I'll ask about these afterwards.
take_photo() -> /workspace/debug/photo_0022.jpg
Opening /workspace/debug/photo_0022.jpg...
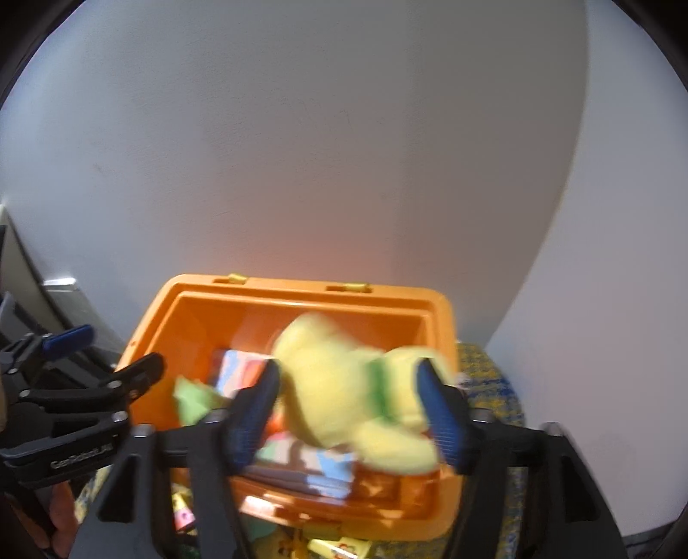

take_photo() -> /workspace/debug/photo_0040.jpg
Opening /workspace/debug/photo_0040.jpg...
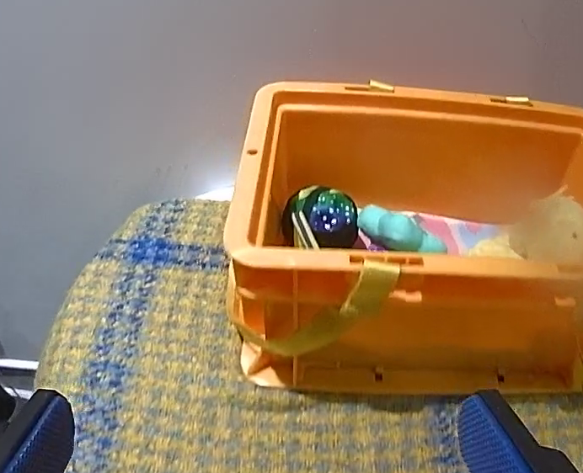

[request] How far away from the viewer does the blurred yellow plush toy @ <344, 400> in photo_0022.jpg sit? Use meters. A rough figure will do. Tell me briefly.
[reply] 0.12 meters, roughly.
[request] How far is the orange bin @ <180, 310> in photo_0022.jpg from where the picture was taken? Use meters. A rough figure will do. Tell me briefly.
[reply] Roughly 0.25 meters from the viewpoint.
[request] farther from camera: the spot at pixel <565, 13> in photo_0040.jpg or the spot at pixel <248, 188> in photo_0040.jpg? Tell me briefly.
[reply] the spot at pixel <565, 13> in photo_0040.jpg
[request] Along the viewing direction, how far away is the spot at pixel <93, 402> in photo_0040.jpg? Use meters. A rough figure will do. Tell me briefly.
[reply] The camera is 0.34 meters from the spot at pixel <93, 402> in photo_0040.jpg.
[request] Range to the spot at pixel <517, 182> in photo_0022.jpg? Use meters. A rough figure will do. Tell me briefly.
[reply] It's about 0.21 meters away.
